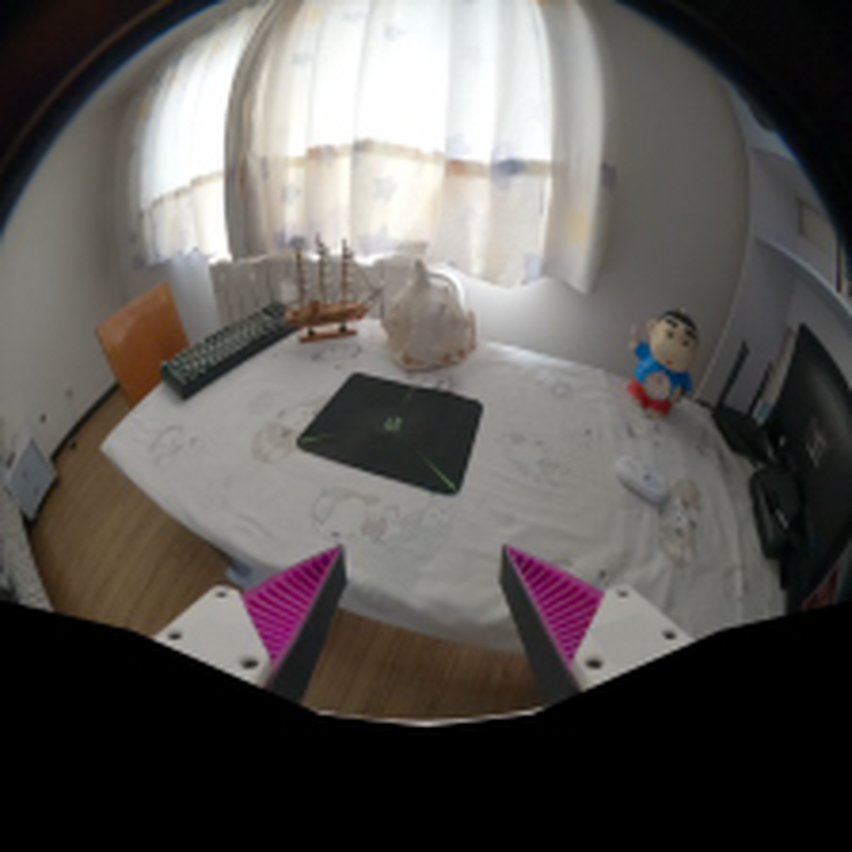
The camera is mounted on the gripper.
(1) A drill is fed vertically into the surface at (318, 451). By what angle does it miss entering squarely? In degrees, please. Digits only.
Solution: 0
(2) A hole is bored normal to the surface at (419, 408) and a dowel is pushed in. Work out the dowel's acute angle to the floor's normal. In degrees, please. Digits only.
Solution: 0
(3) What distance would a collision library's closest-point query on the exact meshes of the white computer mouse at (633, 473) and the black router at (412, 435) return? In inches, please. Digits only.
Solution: 9
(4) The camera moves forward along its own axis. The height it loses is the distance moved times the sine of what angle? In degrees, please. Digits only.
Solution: 44
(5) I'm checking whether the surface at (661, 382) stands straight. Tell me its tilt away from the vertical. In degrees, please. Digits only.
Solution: 2
